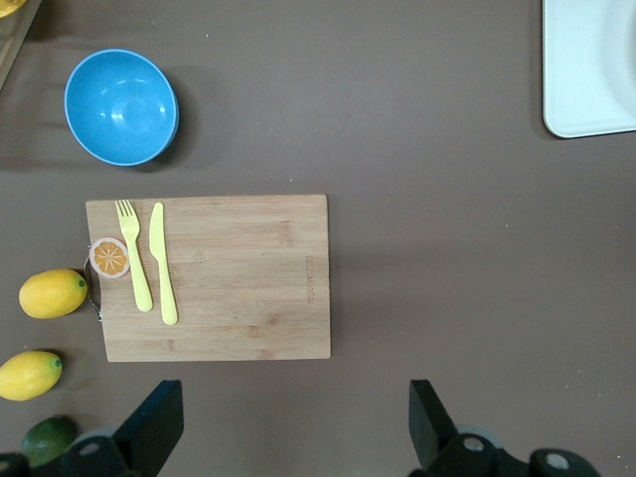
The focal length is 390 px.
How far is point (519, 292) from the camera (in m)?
0.553
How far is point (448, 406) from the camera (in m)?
0.586
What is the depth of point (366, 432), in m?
0.595
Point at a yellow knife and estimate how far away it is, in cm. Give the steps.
Pixel: (157, 238)
Endpoints: (153, 208), (169, 324)
Apparent size = sqrt((169 - 153)**2 + (324 - 208)**2) = 117 px
Physical size ~ 16.6 cm
Depth = focal length * physical size / apparent size = 390 * 16.6 / 117 = 55.3 cm
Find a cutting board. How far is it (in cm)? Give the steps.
Pixel: (248, 255)
Endpoints: (99, 280), (328, 276)
Apparent size = sqrt((328 - 99)**2 + (280 - 276)**2) = 229 px
Physical size ~ 32.2 cm
Depth = focal length * physical size / apparent size = 390 * 32.2 / 229 = 54.8 cm
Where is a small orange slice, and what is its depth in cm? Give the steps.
Pixel: (109, 253)
Endpoints: (89, 257), (128, 257)
Apparent size = 128 - 89 = 39 px
Physical size ~ 5.5 cm
Depth = focal length * physical size / apparent size = 390 * 5.5 / 39 = 55.0 cm
